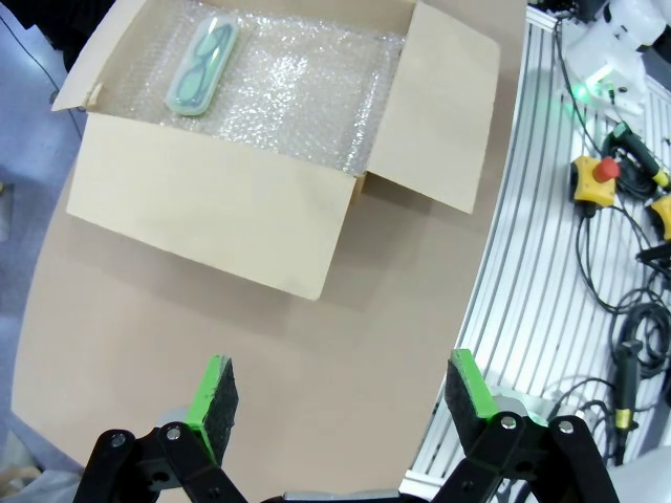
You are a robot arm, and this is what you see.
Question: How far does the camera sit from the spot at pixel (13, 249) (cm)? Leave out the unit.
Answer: 131.4

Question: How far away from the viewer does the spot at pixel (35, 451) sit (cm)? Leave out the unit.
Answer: 118.3

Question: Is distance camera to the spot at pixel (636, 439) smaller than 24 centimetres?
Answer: No.

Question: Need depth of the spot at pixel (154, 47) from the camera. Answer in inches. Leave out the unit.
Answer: 17.7

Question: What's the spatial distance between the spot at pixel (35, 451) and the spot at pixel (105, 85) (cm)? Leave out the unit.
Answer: 174.7

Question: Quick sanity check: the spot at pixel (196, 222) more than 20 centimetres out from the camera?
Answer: Yes.

